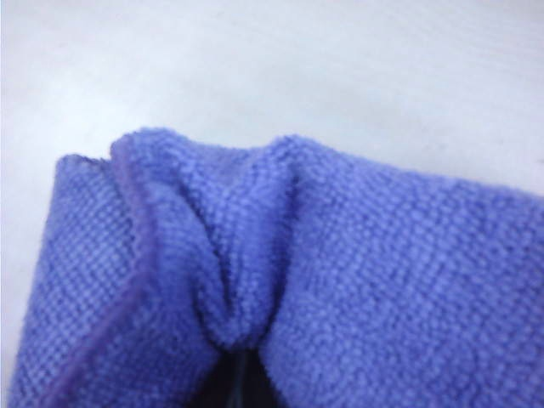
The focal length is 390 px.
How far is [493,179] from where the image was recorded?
0.121 metres

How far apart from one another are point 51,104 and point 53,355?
94 mm

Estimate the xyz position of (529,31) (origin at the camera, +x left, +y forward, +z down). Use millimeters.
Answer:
(-88, 135, -60)

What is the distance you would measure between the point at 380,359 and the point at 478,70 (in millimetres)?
105

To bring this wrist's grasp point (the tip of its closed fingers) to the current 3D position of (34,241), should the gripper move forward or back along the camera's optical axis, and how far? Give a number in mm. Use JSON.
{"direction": "forward", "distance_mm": 22}

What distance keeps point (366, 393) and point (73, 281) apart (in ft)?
0.196

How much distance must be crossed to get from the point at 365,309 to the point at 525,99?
0.099 meters

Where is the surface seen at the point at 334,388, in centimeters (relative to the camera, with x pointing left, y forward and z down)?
(-1.1, 7.4, 3.5)

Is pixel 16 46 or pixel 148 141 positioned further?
pixel 16 46

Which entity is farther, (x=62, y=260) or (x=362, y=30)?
(x=362, y=30)

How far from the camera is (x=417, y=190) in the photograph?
8.0cm

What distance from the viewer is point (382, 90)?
5.13 inches

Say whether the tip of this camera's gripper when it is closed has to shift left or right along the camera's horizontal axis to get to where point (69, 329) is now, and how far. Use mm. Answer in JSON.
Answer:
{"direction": "left", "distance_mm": 29}

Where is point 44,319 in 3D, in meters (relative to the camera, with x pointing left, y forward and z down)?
(0.044, 0.074, 0.022)

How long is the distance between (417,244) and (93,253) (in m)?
0.064

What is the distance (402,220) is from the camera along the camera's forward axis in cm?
7.8

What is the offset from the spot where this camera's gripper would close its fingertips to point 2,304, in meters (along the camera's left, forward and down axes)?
(0.071, 0.016, -0.008)

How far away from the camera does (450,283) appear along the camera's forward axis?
7.4cm

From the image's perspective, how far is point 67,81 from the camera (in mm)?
134

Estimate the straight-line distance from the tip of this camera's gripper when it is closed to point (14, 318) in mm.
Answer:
68

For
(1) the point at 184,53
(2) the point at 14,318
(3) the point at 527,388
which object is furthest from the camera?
(1) the point at 184,53

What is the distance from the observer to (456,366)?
0.072 meters

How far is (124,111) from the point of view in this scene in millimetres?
131

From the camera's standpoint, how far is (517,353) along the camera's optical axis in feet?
0.228

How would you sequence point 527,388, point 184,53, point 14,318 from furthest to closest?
point 184,53 → point 14,318 → point 527,388

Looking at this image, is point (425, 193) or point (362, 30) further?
point (362, 30)
